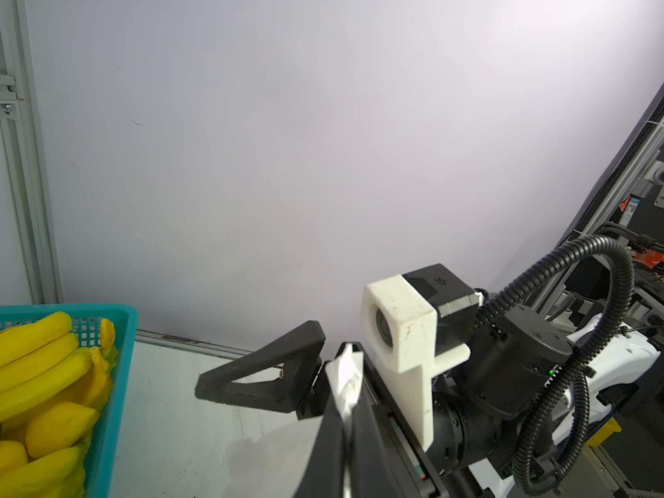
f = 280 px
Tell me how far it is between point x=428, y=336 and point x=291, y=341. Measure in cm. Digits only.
10.2
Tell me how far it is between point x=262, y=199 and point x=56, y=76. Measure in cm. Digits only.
33.8
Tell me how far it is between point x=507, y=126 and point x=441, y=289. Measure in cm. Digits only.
49.3
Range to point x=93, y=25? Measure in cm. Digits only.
41.9
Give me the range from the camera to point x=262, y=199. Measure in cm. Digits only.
53.3
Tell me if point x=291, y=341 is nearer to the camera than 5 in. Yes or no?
no
